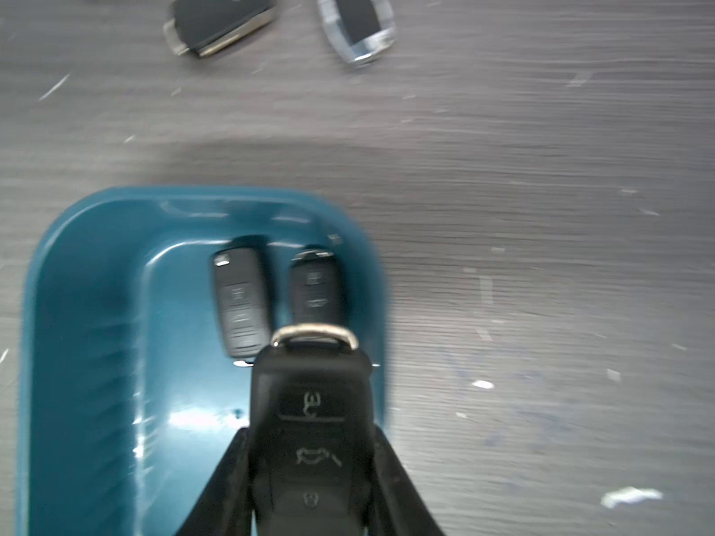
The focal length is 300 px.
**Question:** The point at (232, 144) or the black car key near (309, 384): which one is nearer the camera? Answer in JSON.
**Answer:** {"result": "black car key near (309, 384)"}

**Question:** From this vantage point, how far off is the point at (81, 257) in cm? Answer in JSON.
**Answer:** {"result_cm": 13.0}

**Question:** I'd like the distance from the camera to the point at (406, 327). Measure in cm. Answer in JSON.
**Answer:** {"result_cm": 19.7}

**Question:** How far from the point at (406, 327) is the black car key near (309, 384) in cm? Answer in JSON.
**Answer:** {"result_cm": 13.1}

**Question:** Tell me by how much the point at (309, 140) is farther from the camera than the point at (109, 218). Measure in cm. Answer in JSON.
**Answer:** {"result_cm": 6.4}

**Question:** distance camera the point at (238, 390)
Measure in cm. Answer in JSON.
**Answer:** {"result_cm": 18.1}

